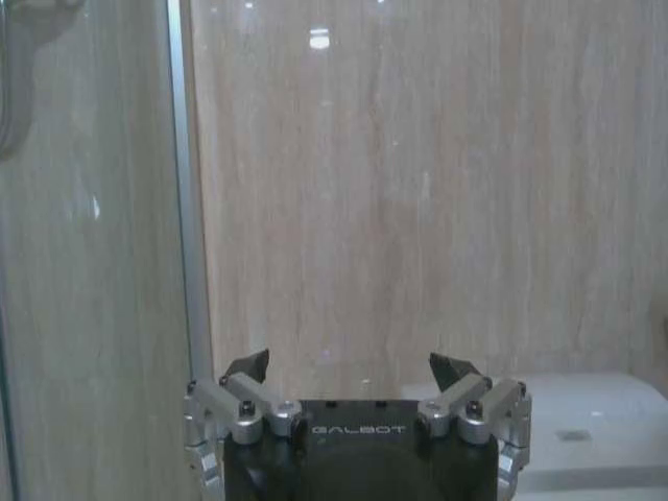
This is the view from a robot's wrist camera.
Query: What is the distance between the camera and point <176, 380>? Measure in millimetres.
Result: The camera is 646 millimetres from point <176, 380>.
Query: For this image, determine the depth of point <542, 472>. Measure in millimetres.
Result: The depth is 421 millimetres.
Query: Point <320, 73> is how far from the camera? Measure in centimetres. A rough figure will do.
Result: 66 centimetres or so.
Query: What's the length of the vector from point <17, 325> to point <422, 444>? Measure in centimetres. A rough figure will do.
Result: Close to 88 centimetres.
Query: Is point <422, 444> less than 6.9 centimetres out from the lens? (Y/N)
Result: N
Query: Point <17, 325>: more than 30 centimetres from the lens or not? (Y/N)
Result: Y
